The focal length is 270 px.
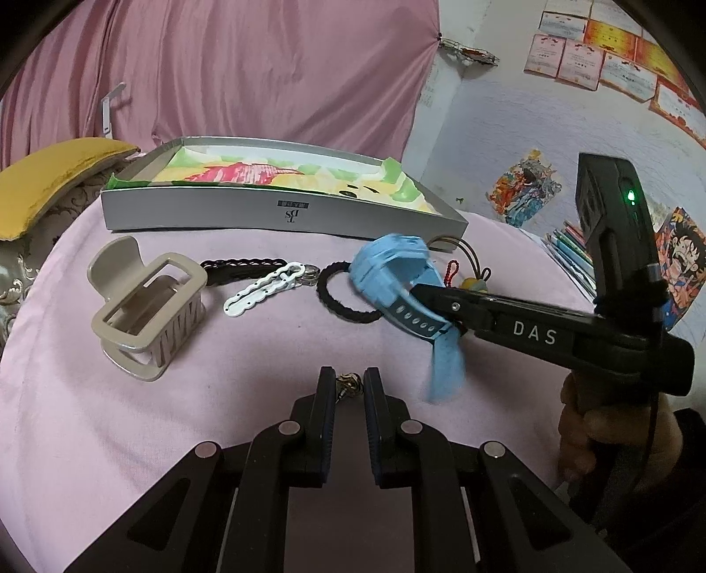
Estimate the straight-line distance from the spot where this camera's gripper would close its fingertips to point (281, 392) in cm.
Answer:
3.3

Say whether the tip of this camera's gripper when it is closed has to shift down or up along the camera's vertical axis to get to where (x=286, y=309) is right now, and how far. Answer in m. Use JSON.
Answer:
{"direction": "up", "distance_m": 0.034}

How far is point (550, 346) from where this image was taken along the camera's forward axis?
0.09 meters

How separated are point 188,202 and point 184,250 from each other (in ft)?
0.12

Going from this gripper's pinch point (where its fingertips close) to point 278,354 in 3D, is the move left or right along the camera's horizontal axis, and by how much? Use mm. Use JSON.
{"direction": "left", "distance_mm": 35}

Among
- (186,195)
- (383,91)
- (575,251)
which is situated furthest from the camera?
(383,91)

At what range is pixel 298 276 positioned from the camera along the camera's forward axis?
165 mm

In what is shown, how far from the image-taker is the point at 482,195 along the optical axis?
108.9 cm

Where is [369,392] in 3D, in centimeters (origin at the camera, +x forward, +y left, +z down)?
(9.6, -0.8, 3.2)

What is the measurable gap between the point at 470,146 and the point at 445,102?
0.33 metres

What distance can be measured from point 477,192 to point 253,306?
4.244ft

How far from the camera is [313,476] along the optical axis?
0.06 meters

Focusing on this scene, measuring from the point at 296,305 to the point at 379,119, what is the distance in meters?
1.34

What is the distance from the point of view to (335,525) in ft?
0.26

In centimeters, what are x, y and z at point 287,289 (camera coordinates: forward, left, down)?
(16.5, 3.8, -1.1)

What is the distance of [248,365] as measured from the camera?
0.405ft

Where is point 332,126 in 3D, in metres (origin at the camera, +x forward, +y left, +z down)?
(1.091, 0.076, -0.866)

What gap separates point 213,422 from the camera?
98mm

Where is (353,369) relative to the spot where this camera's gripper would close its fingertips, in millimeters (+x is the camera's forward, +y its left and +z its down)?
(9, -2, -2)

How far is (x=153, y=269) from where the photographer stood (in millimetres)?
106

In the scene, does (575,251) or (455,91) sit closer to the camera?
(575,251)

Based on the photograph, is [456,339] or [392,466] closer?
[392,466]

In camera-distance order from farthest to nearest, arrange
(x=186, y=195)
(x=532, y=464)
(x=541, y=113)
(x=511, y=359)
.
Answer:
1. (x=541, y=113)
2. (x=511, y=359)
3. (x=186, y=195)
4. (x=532, y=464)

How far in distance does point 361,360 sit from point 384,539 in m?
0.09

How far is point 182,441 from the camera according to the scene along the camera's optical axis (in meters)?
0.09

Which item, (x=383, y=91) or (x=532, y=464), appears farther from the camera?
(x=383, y=91)

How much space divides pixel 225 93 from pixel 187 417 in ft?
4.33
